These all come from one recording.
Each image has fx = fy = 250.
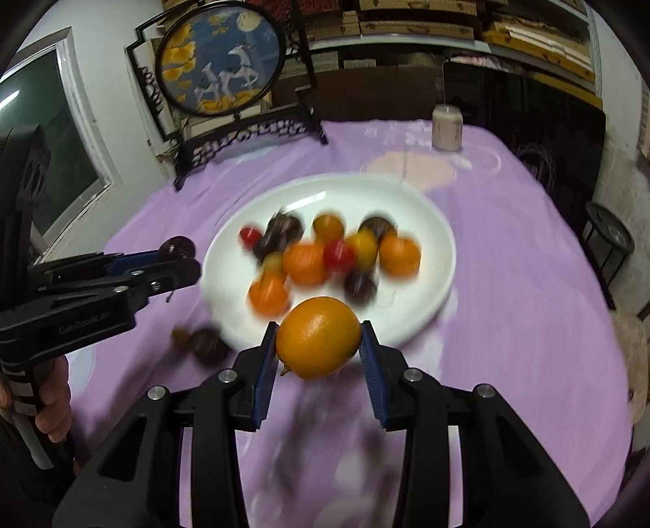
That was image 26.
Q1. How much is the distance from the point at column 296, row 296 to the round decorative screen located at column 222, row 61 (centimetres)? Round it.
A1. 55 cm.

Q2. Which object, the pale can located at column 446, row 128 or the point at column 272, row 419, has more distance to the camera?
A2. The pale can located at column 446, row 128.

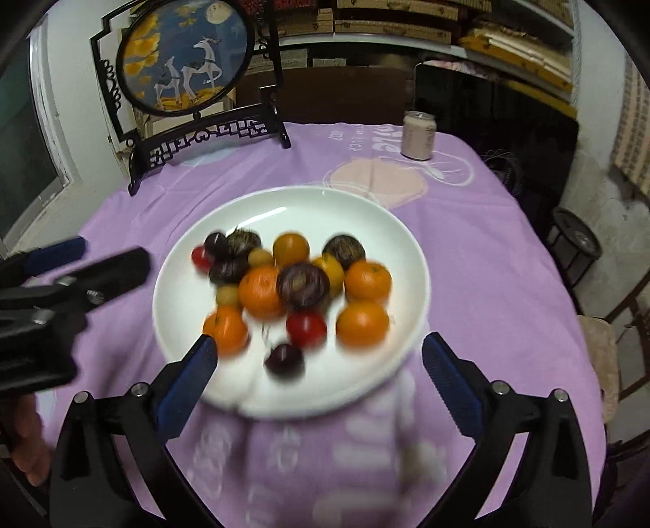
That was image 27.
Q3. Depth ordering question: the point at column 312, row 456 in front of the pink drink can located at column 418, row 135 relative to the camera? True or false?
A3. True.

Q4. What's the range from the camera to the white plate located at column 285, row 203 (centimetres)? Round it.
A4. 30 cm.

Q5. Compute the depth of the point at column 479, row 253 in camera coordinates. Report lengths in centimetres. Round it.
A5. 25 cm.

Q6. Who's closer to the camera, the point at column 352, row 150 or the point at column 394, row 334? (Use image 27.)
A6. The point at column 394, row 334.

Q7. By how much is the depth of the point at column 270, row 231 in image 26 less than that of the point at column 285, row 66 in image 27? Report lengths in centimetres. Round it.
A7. 66 cm.

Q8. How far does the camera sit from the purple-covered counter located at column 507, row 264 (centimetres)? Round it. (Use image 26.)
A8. 21 cm.

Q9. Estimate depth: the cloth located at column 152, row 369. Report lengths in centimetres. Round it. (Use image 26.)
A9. 20 cm.

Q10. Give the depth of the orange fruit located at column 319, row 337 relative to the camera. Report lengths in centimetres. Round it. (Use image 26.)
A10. 10 cm.

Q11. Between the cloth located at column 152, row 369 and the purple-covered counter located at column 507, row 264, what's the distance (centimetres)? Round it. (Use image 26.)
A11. 39 cm.

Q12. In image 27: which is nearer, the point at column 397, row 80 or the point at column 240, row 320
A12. The point at column 240, row 320.

